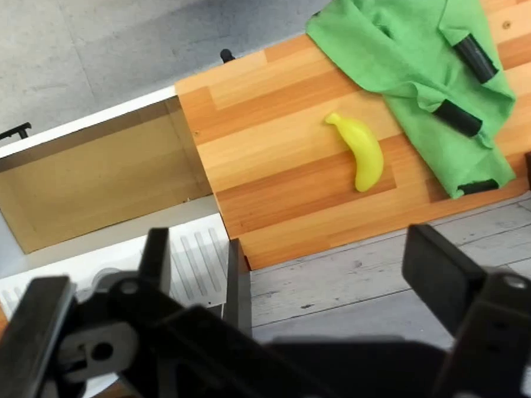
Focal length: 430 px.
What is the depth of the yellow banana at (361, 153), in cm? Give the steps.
Actual size ≈ 8.4 cm
Endpoints: (344, 116), (375, 184)
Size in pixels = sqrt((375 - 344)^2 + (184 - 116)^2) = 75 px
Distance = focal length * actual size / size in pixels = 430 * 8.4 / 75 = 48.2 cm
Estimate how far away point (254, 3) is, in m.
0.967
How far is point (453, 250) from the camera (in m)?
0.135
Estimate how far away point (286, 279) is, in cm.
49.4
